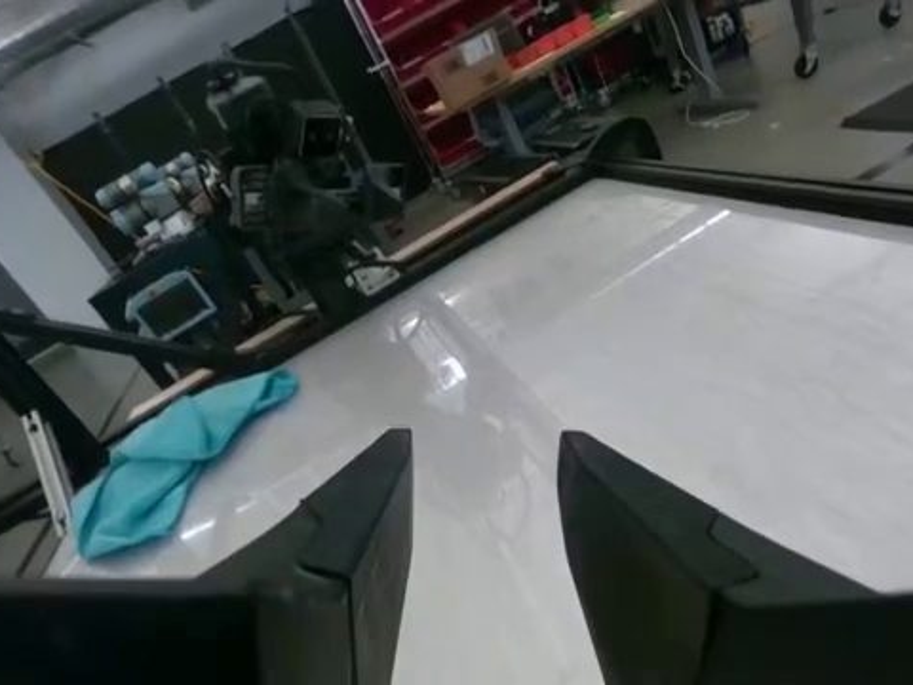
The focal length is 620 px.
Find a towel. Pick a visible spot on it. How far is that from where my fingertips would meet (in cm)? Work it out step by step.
Where the fingertips would meet: pixel (488, 452), depth ≈ 10.9 cm
Towel: pixel (128, 507), depth ≈ 57.4 cm
Ahead = object depth - fingertip depth = 57.4 - 10.9 = 46.5 cm
Right of the fingertips ≈ -29.0 cm
Down from the fingertips ≈ 13.1 cm
Distance = sqrt(ahead^2 + right^2 + down^2) = sqrt(46.5^2 + (-29.0)^2 + 13.1^2) = 56.3 cm
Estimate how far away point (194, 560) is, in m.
0.49
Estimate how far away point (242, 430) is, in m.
0.65
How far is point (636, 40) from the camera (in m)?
3.90
